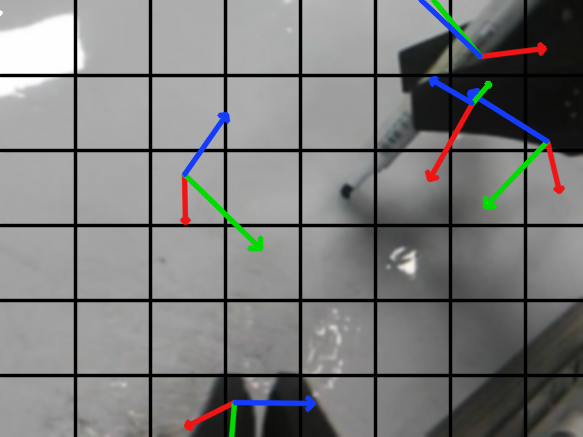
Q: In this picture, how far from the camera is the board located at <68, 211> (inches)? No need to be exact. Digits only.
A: 12
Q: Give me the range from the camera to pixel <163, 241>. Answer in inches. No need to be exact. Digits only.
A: 12
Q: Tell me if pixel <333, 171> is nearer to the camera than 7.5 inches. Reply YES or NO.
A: NO
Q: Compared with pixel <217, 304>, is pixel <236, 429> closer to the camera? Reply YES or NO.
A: YES
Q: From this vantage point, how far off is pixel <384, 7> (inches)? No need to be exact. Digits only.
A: 17
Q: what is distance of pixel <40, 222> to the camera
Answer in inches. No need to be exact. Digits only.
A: 11
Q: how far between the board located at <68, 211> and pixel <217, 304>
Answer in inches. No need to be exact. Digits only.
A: 3
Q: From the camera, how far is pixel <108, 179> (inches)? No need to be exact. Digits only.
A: 12
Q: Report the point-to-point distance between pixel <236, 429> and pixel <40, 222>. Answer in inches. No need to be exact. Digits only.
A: 9
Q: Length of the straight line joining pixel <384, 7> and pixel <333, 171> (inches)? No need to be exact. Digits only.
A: 5
